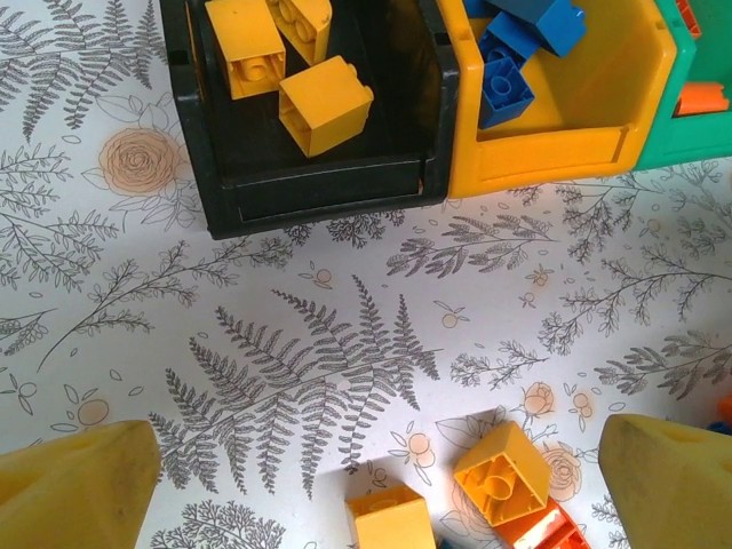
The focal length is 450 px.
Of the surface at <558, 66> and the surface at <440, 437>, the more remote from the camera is the surface at <558, 66>.
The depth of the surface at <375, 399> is 22.9 centimeters.
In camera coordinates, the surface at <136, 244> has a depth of 22.6 centimeters.
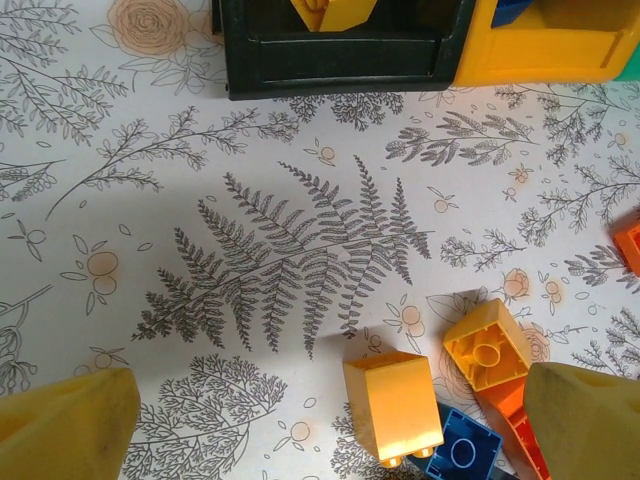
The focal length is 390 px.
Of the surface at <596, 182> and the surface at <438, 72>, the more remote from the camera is the surface at <596, 182>.
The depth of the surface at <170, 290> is 18.4 centimeters.
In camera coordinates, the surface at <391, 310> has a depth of 20.9 centimeters.
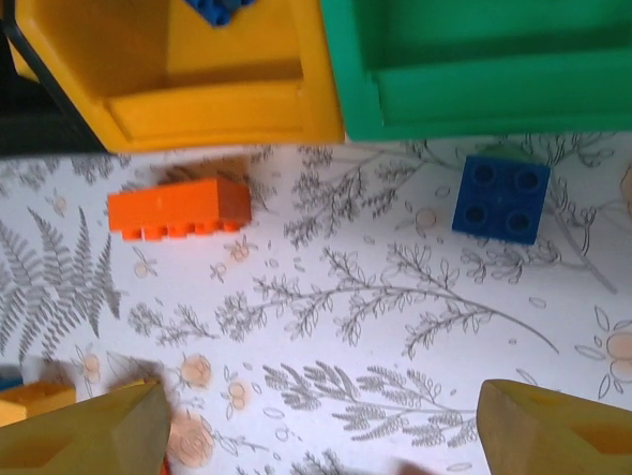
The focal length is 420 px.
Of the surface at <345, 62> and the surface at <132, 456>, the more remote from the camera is the surface at <345, 62>.
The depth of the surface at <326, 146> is 20.6 centimeters.
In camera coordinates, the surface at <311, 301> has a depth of 20.7 centimeters.
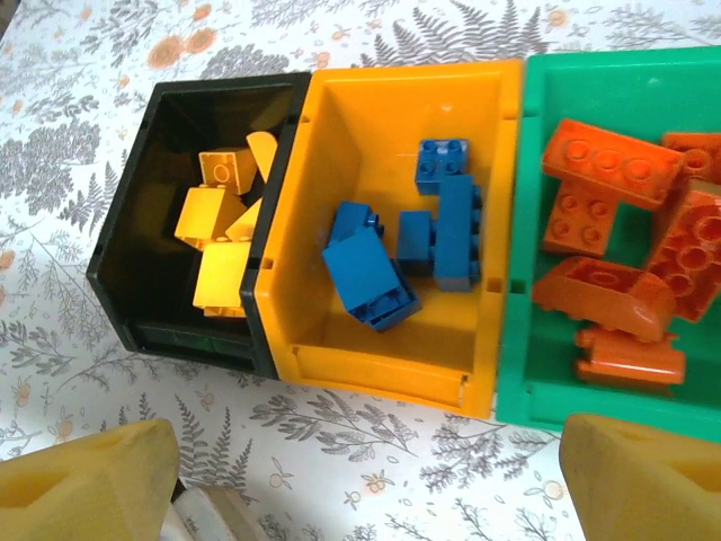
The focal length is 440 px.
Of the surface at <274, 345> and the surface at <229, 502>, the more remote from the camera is the surface at <274, 345>.
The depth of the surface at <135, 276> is 28.9 centimeters.
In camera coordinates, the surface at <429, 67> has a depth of 23.9 centimeters.
